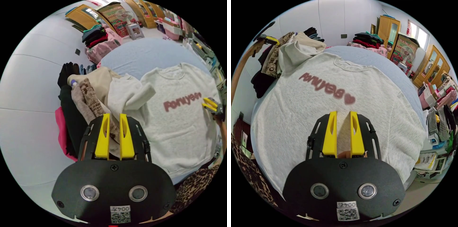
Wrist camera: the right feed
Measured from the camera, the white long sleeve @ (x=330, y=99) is 270 millimeters away.
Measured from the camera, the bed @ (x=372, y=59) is 458 millimeters away.
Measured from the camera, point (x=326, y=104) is 261 millimeters away.
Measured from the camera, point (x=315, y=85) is 309 millimeters away.
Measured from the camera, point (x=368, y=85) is 293 millimeters away.
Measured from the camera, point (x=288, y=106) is 266 millimeters away.
